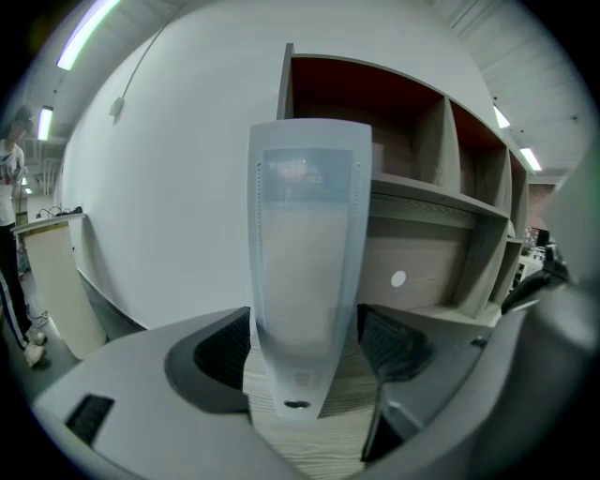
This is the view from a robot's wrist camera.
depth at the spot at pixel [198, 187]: 0.310 metres
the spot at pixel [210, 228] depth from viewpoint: 0.331 metres
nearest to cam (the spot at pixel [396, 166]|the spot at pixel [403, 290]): the spot at pixel [396, 166]
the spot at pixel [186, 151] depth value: 0.288 metres
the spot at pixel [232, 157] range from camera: 0.291 metres
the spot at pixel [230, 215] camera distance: 0.322 metres
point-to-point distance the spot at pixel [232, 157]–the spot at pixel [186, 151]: 0.163 metres
